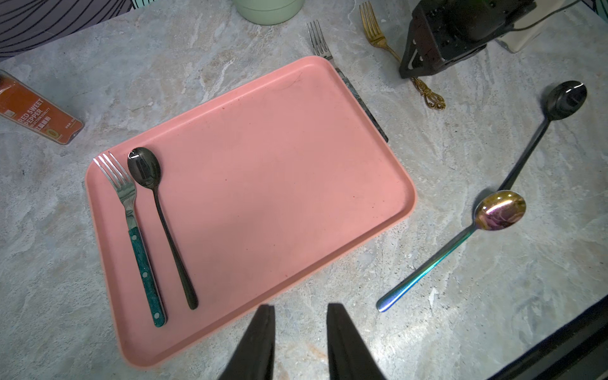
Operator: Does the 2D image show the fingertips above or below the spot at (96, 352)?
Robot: above
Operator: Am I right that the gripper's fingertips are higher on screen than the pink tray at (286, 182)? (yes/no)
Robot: no
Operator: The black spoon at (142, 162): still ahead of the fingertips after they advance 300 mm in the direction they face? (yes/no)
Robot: no
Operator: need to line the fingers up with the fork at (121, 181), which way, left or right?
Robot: left
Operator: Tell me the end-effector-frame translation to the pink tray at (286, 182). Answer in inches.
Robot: left by 0.8; down by 1.2; forward by 7.8
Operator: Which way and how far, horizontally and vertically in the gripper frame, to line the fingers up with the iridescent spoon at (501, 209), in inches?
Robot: right by 9.4; down by 1.7
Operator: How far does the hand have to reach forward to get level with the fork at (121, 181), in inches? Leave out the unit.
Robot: 8.0
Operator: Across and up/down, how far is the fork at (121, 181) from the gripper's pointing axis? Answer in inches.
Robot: left by 9.7; down by 1.2
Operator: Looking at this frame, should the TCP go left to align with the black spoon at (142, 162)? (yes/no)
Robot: yes
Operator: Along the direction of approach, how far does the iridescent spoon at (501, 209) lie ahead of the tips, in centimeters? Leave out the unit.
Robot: 15.3
